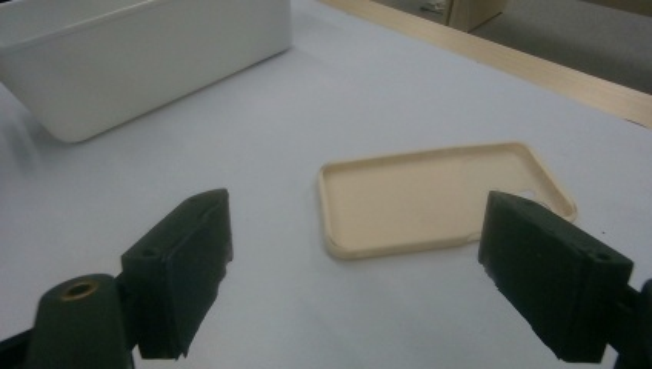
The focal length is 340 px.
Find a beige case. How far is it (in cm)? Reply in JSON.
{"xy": [403, 202], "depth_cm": 24.1}
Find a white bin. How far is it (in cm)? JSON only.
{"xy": [102, 57], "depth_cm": 27.3}
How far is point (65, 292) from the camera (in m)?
0.062
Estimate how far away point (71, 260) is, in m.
0.225
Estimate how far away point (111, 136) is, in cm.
31.1
